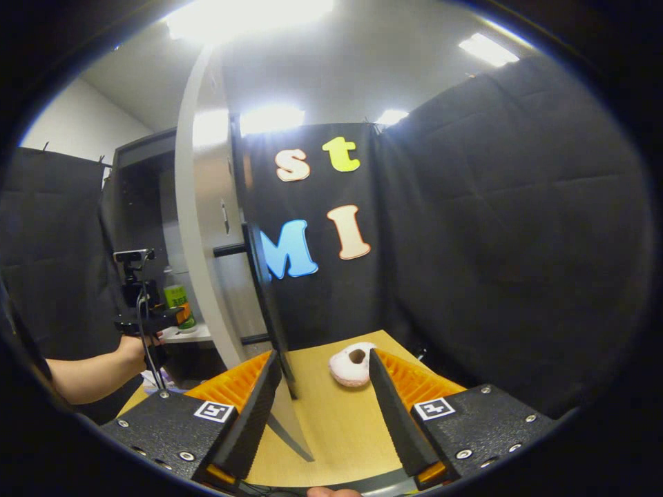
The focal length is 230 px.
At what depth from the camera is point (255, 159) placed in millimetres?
1131

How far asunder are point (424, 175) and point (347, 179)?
435 mm

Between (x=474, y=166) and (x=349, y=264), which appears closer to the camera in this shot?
(x=474, y=166)

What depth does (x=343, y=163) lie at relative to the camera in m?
1.207

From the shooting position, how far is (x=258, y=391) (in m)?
0.083

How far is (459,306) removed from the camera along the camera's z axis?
81.3 centimetres

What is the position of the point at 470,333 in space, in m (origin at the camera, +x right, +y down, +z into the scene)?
(0.610, 0.412, 0.751)

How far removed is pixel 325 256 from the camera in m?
1.095

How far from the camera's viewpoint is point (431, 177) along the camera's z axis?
2.991 ft

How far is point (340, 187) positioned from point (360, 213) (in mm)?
200

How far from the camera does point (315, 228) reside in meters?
1.112

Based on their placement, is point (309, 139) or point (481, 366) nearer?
point (481, 366)

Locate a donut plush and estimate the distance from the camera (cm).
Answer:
(352, 364), 59.2 cm

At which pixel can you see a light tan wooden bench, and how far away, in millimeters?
[331, 420], 432 millimeters

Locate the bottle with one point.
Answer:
(177, 301)

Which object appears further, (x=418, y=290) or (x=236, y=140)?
(x=418, y=290)

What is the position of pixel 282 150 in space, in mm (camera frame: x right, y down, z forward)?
(-287, -662, 1172)

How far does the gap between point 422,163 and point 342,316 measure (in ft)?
3.129

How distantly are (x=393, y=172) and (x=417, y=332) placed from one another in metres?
0.992

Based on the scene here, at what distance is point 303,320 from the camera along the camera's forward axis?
3.323ft

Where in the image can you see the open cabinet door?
(204,234)
